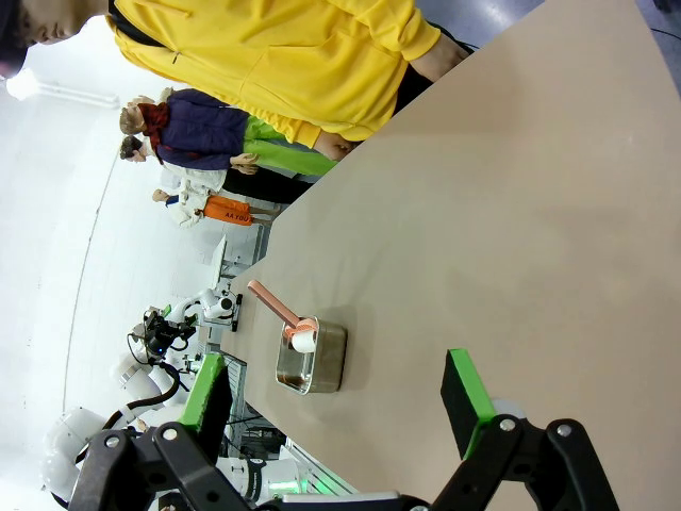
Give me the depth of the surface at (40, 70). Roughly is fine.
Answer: 3.6 m
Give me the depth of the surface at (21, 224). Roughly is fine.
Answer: 3.6 m
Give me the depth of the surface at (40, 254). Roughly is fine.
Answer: 3.7 m
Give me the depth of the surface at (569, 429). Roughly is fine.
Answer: 0.1 m
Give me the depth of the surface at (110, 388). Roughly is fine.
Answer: 3.9 m
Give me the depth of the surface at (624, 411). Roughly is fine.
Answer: 0.2 m
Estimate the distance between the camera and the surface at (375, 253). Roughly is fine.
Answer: 0.6 m
